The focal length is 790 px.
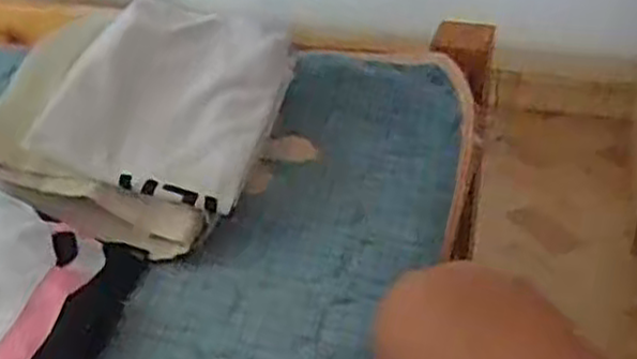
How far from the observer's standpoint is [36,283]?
23.25 inches

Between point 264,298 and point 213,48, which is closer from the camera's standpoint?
point 264,298

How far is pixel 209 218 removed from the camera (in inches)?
26.41

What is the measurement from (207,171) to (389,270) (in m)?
0.215

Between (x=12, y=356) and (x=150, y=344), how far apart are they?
10.2cm

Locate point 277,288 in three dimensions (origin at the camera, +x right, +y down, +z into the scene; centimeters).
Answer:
(-3.3, 8.9, 64.5)

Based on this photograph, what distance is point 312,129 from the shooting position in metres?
0.835

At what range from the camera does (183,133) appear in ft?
2.544

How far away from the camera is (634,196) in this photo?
1.588 m

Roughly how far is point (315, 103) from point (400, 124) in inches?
3.73

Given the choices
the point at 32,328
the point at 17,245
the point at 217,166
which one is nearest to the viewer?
the point at 32,328

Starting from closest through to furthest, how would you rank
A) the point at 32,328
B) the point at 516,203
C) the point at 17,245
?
1. the point at 32,328
2. the point at 17,245
3. the point at 516,203

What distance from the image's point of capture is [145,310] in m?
0.632

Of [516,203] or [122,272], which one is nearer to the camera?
[122,272]

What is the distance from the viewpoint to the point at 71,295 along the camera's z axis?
59.1 centimetres

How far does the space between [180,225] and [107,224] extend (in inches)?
2.74

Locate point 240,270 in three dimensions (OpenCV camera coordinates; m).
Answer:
(-0.066, 0.076, 0.664)

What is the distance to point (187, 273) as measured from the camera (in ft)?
2.190

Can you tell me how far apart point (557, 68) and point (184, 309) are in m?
1.554

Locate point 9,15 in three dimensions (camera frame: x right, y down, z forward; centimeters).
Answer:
(-45.3, -24.0, 115.4)

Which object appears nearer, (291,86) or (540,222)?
(291,86)

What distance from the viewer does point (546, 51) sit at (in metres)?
1.901

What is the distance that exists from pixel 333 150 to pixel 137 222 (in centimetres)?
23.2
